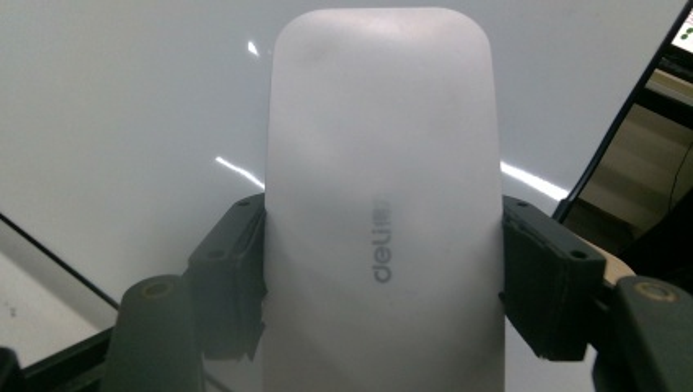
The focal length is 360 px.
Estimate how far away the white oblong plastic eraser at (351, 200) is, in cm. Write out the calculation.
Actual size ≈ 5.8 cm
Edges: (267, 200), (500, 200)
Apparent size = 500 − 267 = 233 px
Depth = focal length × actual size ÷ apparent size = 360 × 5.8 ÷ 233 = 9.0 cm
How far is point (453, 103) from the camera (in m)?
0.092
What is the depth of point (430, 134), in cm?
9.0
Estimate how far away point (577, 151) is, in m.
0.144
